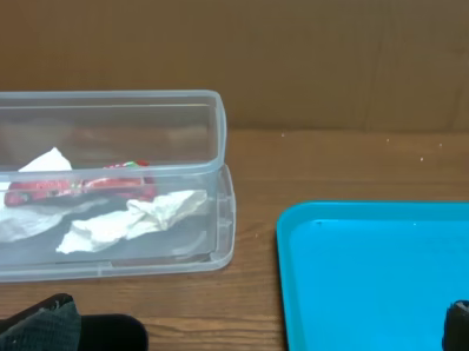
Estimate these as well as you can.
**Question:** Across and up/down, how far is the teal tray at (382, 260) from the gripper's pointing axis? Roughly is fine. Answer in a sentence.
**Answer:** To line the gripper up with the teal tray at (382, 260) in its own frame, it should move 4 inches right and 6 inches down.

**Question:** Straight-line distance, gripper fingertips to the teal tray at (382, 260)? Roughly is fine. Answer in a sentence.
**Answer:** The distance from the fingertips to the teal tray at (382, 260) is 11 inches.

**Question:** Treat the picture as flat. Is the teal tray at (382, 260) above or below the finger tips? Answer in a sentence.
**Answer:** The teal tray at (382, 260) appears above the finger tips in the picture.

